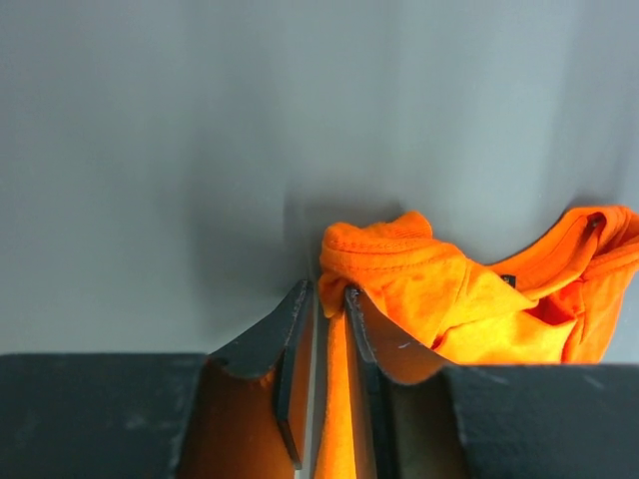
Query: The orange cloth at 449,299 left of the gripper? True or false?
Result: False
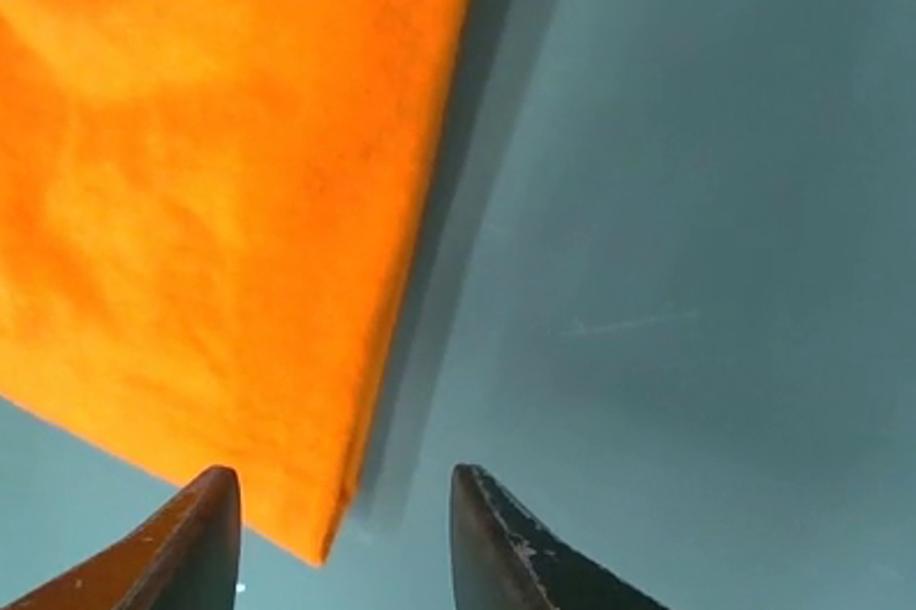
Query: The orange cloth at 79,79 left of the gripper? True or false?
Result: True
